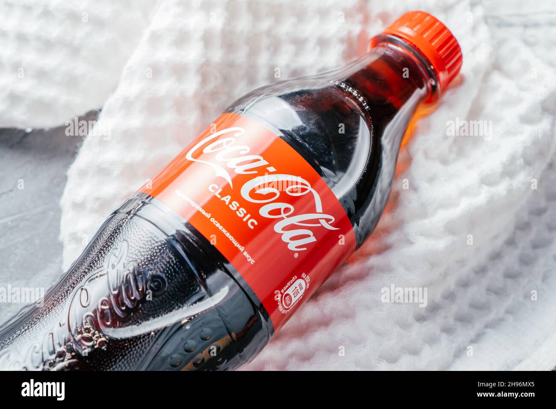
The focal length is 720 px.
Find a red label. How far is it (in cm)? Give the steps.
Position in the image: (259, 210)
Endpoints: (193, 142), (324, 279)
Size in pixels = sqrt((324 - 193)**2 + (279 - 142)**2) = 190 px
Physical size ~ 6.3 cm
Distance from the camera = focal length * physical size / size in pixels = 720 * 6.3 / 190 = 23.9 cm
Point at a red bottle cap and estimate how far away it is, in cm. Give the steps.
Position in the image: (430, 42)
Endpoints: (402, 15), (459, 72)
Size in pixels = sqrt((459 - 402)**2 + (72 - 15)**2) = 81 px
Physical size ~ 2.9 cm
Distance from the camera = focal length * physical size / size in pixels = 720 * 2.9 / 81 = 25.8 cm
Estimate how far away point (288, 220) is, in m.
0.239
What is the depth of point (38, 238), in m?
0.304
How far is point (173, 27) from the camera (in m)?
0.285
